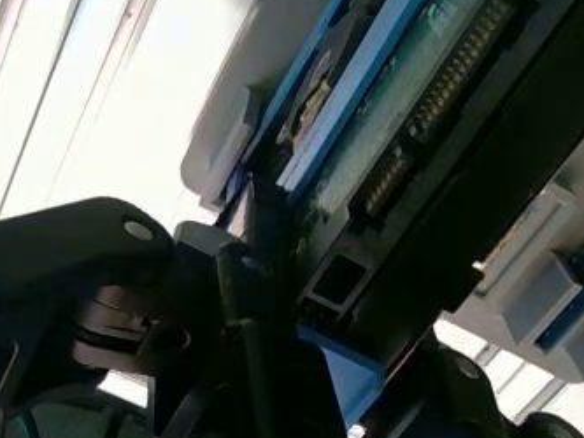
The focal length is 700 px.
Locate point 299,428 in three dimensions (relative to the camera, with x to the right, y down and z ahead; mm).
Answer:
(1, 26, 83)

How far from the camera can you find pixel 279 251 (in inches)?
5.24

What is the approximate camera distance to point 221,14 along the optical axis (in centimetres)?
25.4

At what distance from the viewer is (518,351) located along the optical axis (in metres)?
0.31

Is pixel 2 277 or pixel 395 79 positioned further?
pixel 395 79

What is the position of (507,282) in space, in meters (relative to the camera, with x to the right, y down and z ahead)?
(0.087, 0.026, 0.281)

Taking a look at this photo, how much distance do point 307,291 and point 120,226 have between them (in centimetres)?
3.2

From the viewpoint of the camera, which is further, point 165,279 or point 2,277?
point 165,279

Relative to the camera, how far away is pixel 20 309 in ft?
0.29

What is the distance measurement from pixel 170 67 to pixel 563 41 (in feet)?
0.61

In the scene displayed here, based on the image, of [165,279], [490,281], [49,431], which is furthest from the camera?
[49,431]

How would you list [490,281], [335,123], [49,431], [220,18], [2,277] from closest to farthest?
[2,277] → [335,123] → [220,18] → [490,281] → [49,431]

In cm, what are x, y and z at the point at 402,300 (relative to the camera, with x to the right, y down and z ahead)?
(1.8, 1.4, 11.5)

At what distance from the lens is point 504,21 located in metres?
0.10

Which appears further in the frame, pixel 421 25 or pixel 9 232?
pixel 421 25

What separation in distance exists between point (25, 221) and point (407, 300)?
0.06 m

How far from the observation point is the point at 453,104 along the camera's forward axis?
0.11m

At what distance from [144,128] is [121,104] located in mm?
12

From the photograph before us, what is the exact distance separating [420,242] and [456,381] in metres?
0.03

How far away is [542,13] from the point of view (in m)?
0.10

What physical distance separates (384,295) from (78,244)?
50 mm

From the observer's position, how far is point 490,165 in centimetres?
10.6

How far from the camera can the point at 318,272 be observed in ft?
0.38
